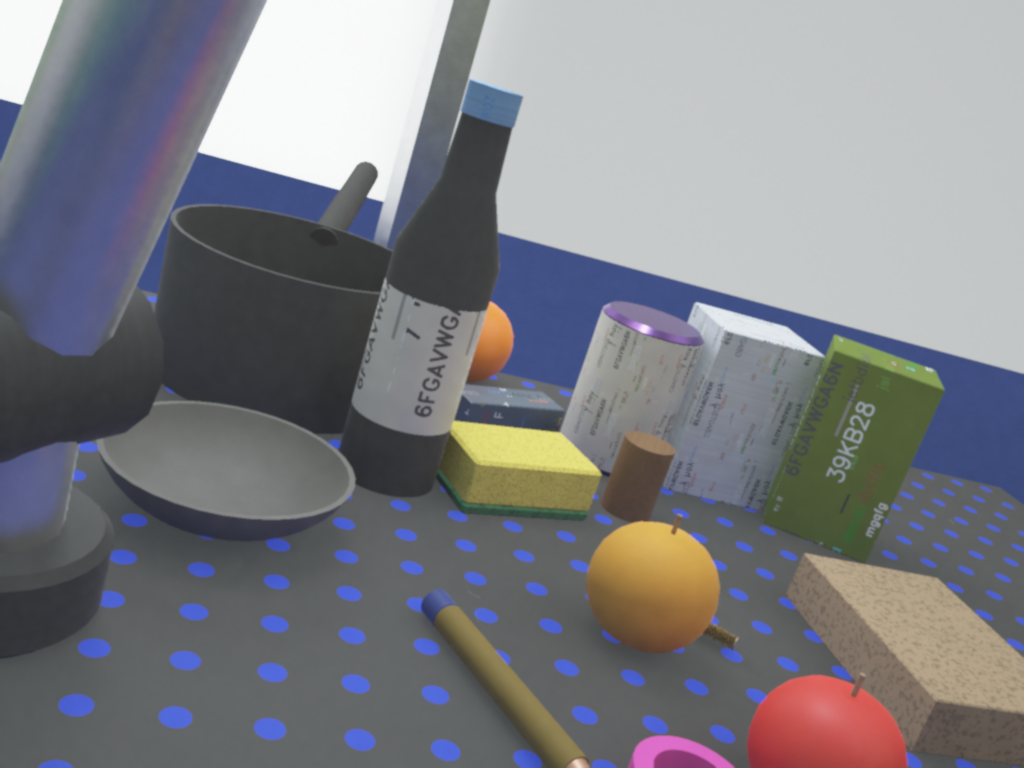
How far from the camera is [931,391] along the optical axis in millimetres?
675

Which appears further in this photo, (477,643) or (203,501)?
(203,501)

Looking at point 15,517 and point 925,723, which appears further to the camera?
point 925,723

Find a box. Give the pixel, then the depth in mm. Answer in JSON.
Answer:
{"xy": [918, 656], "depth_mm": 527}

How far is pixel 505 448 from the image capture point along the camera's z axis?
2.019 feet

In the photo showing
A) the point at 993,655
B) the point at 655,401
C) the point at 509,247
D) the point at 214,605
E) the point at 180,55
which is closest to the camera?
the point at 180,55

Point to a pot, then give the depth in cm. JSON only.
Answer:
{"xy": [267, 314], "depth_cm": 60.0}

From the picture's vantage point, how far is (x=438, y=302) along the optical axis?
552mm

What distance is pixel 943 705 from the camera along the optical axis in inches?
19.32

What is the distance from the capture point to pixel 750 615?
23.00 inches

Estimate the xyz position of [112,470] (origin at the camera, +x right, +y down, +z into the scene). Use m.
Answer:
(-0.178, 0.039, 0.461)

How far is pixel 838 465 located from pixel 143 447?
44.7 centimetres

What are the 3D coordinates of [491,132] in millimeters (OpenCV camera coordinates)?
(-11, -132, 541)

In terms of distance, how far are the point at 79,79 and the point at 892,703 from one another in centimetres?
45.6

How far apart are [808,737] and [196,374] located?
40.3 centimetres

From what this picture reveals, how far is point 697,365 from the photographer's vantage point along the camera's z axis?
2.380 ft

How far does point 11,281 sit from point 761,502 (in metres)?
0.549

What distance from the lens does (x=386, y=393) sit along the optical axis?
0.570m

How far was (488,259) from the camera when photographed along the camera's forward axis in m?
0.558
